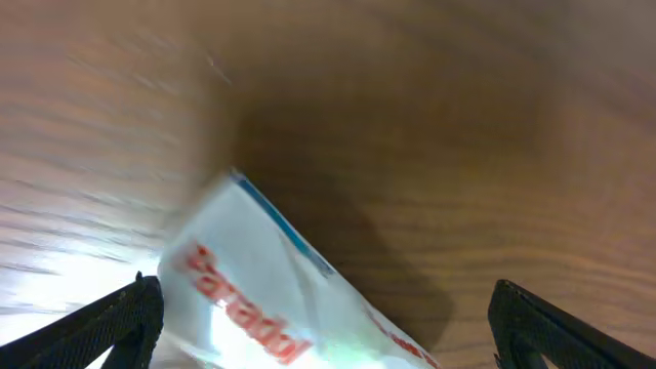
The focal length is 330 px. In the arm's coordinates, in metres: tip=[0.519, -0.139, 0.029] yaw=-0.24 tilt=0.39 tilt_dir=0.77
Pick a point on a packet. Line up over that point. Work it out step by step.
Packet: pixel (264, 311)
Where the gripper would land: (304, 261)
Offset right in the picture ≈ -0.016 m
Offset up in the picture ≈ -0.005 m
Picture right, in the arm's axes = (cos(yaw), sin(yaw)) = (cos(-0.24), sin(-0.24)) = (0.971, -0.238)
Picture up, in the arm's axes = (-sin(yaw), cos(yaw)) = (0.238, 0.971)
Move = offset right × picture right + offset up × picture up = -0.016 × (0.971, -0.238) + (-0.005) × (0.238, 0.971) = (-0.017, -0.001) m
Target = tip + move = (0.519, -0.139) + (-0.017, -0.001) = (0.502, -0.140) m
Distance to move = √((-0.017)² + (-0.001)²) = 0.017 m
Lined up before the move (within 0.02 m)? 0.017 < 0.02, so yes
